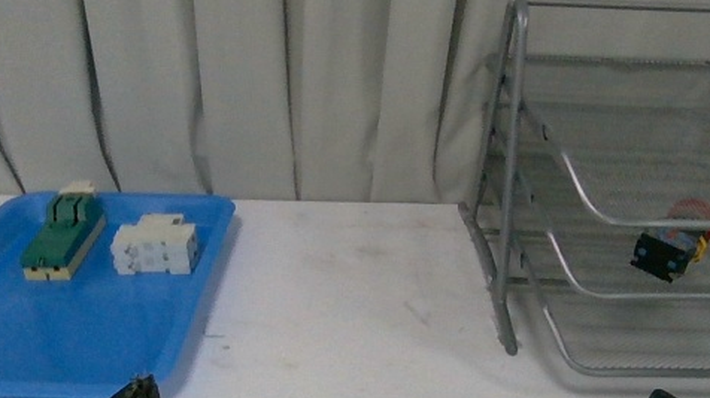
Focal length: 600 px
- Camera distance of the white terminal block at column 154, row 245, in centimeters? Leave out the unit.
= 59.0
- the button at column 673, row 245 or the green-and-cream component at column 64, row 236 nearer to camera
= button
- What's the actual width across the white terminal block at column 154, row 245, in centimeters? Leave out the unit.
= 8.5
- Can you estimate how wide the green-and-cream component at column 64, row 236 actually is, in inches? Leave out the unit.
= 2.1
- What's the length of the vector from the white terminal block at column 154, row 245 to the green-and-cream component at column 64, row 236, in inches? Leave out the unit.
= 4.0
